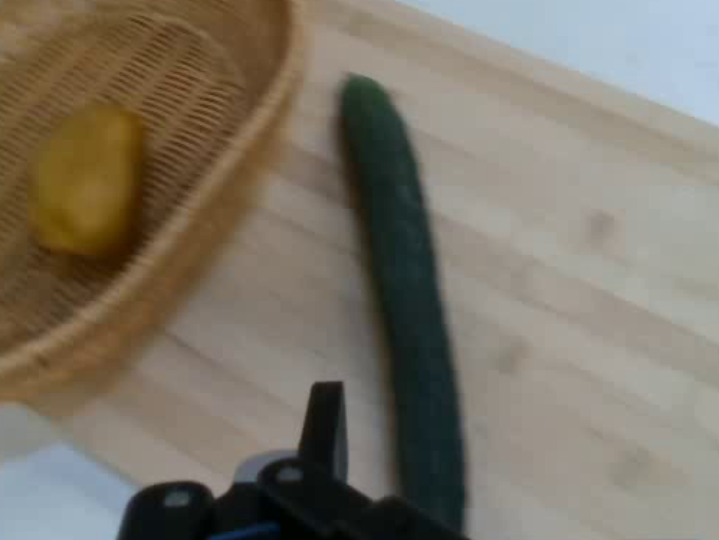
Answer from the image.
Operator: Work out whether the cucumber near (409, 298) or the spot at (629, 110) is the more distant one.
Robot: the spot at (629, 110)
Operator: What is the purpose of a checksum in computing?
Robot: A checksum is used to detect whether data has been altered or corrupted during storage or transmission.
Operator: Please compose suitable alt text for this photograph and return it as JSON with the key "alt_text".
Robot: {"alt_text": "A blurred view of a cucumber on a wooden board, next to a woven basket containing a yellow item, with a black gripper at the bottom edge."}
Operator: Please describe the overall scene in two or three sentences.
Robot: A long, dark green cucumber lies on a light wooden board, beside a woven basket holding a rounded yellow item. Part of a black gripper is visible at the bottom edge, and white areas appear beyond the board. The image is somewhat blurred.
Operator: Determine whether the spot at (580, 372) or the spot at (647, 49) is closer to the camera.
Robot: the spot at (580, 372)
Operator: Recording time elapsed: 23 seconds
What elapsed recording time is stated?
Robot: The stated elapsed recording time is 23 seconds.
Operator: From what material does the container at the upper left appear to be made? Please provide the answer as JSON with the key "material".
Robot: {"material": "woven wicker or a similar plant fibre"}
